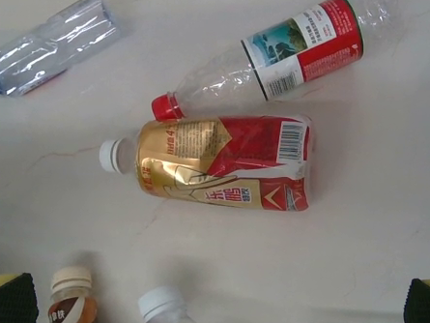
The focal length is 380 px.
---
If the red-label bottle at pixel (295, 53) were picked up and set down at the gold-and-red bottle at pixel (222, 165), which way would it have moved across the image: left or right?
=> left
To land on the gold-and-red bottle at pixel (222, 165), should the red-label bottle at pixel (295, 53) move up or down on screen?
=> down
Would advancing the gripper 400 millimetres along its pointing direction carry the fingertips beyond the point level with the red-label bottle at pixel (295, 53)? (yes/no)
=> yes
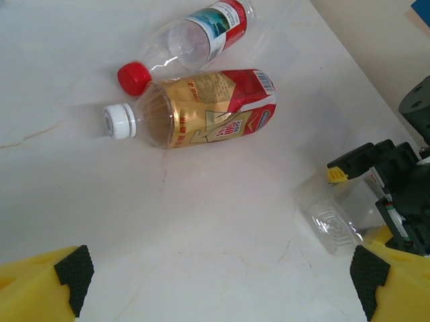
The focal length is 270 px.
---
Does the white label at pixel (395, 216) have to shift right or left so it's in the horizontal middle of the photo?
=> left
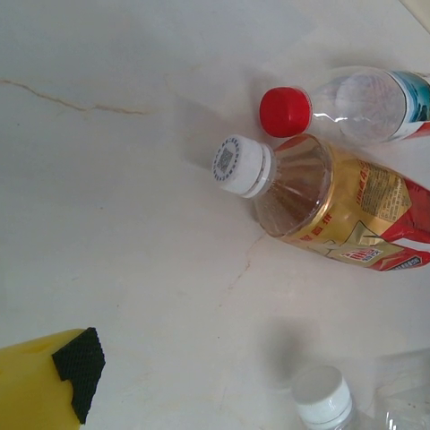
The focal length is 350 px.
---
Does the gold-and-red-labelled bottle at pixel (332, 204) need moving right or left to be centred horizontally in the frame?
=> left
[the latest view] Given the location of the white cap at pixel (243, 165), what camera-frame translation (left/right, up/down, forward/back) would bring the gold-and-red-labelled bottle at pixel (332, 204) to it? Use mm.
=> 47 left, 18 up and 17 back
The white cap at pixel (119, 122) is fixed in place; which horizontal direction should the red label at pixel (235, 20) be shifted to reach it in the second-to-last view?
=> left
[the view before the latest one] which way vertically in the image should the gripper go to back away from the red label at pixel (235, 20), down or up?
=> down
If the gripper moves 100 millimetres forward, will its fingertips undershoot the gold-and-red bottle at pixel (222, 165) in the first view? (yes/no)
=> yes
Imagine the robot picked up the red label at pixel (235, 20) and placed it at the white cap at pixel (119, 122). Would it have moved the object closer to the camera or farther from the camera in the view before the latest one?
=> closer
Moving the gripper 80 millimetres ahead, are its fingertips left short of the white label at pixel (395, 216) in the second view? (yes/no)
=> yes
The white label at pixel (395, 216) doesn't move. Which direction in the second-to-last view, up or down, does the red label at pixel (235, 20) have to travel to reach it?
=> down
